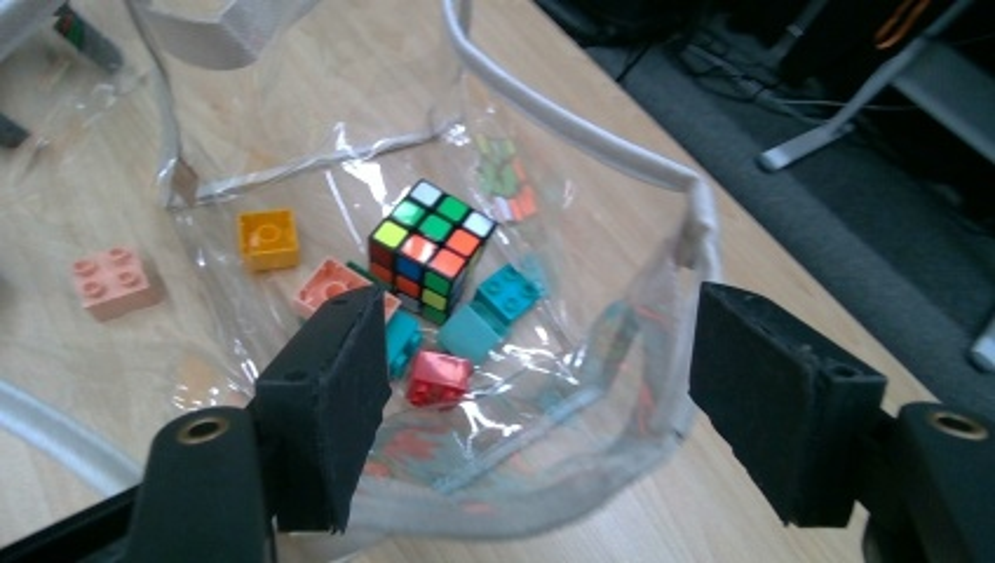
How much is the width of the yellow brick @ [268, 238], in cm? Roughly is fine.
Around 3 cm
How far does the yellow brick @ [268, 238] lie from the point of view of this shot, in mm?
Around 319 mm
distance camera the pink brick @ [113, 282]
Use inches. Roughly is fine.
Around 11 in
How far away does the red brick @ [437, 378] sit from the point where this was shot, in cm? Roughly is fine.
Around 28 cm
